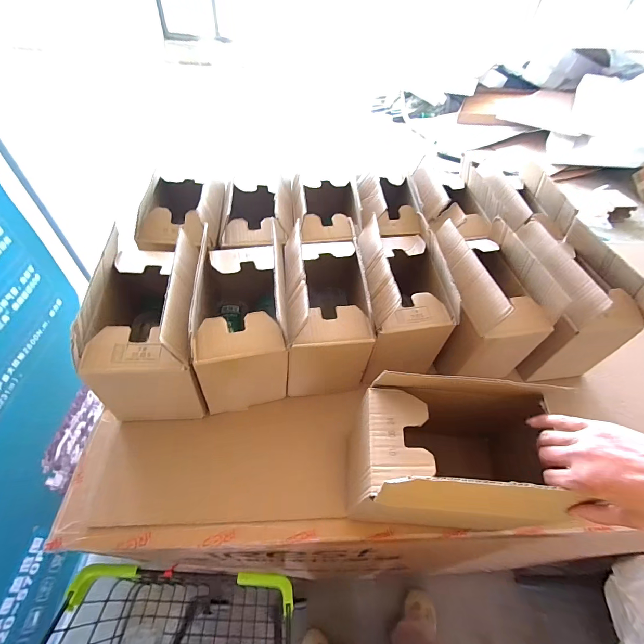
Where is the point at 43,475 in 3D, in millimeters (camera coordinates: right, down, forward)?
(-655, 362, 766)

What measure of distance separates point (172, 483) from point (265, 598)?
0.373 m

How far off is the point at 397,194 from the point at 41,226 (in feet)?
2.593

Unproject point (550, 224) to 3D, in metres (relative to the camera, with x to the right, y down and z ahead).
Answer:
(0.494, -0.211, 0.705)

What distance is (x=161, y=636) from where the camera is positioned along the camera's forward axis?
60.9 cm

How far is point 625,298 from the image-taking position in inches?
21.73

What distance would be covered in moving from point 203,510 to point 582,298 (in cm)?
66.1

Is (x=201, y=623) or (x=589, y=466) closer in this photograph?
(x=589, y=466)

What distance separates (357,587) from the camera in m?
0.991

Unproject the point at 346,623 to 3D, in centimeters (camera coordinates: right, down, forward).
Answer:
(7.0, 87.7, 94.5)

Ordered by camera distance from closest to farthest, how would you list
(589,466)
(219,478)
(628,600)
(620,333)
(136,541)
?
(589,466) < (136,541) < (219,478) < (620,333) < (628,600)

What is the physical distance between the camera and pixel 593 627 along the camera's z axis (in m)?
0.987

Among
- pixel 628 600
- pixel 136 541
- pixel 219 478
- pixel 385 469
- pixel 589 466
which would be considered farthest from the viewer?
pixel 628 600

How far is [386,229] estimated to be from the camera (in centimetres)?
66.6

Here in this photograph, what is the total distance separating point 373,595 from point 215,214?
115.1 centimetres

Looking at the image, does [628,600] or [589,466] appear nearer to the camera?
[589,466]

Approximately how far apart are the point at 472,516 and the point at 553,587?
3.286 ft

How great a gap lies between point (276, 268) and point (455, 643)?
1371 millimetres

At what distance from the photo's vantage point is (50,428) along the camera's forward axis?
78.0 cm

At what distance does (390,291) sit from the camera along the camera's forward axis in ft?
1.569

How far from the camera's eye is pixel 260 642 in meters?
0.618

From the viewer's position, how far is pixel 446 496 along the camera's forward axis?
0.460 metres

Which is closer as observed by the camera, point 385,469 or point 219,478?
point 385,469
